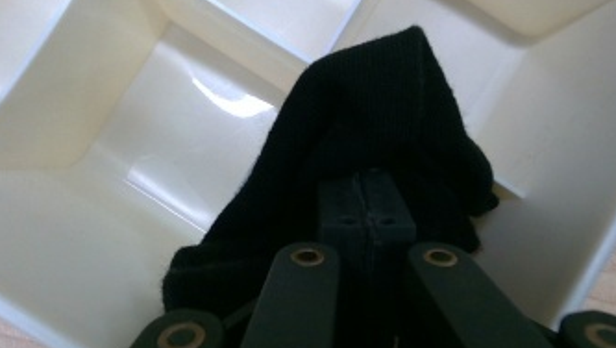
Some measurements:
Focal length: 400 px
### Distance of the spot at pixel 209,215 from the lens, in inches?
About 5.4 in

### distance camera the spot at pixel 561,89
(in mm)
About 108 mm

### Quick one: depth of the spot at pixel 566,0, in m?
About 0.114 m

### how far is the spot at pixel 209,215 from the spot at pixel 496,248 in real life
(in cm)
About 9.0 cm

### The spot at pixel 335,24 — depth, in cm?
About 13.9 cm

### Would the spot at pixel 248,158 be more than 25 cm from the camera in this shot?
No

